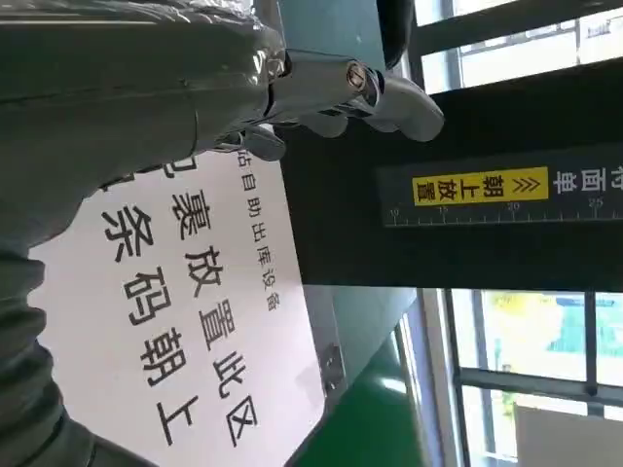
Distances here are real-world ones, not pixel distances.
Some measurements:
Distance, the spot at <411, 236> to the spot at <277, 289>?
118 mm
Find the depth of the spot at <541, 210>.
256 mm
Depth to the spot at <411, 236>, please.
312 mm
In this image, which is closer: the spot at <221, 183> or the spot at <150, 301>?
the spot at <150, 301>
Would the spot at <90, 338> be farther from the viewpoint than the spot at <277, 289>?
no
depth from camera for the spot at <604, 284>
248 mm
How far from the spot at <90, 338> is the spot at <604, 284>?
295 mm
